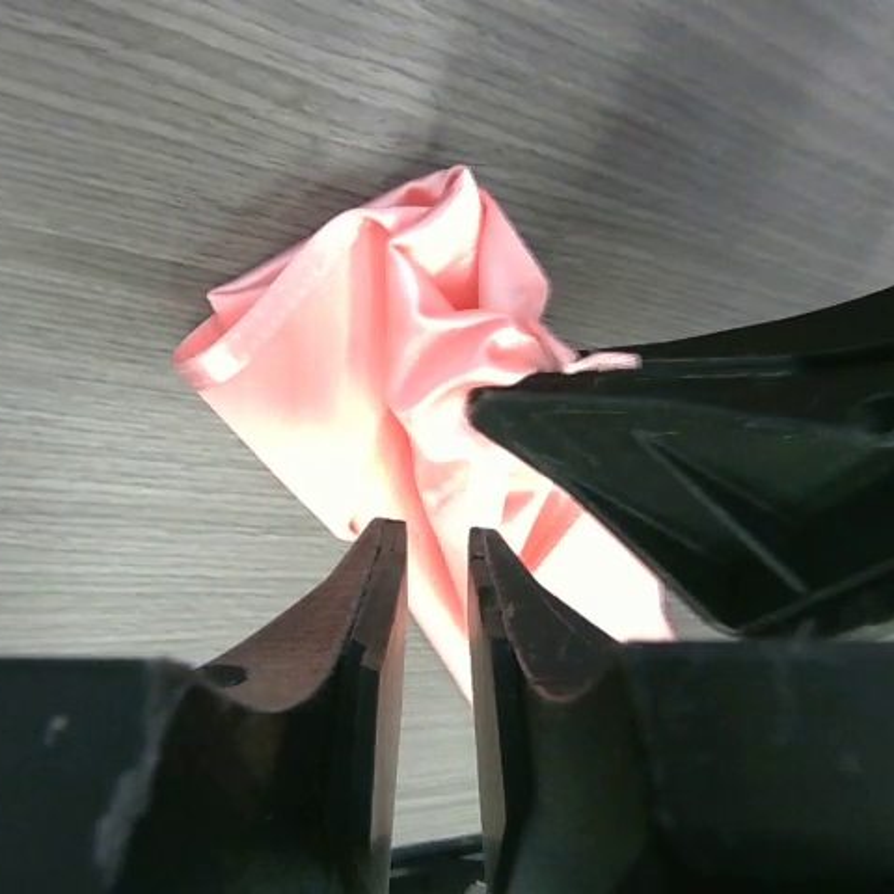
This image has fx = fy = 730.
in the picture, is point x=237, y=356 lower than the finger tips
no
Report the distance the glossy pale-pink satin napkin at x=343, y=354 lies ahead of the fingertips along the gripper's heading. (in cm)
4.7
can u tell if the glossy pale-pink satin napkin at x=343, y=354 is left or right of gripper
left
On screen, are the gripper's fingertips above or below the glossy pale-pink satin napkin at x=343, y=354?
below
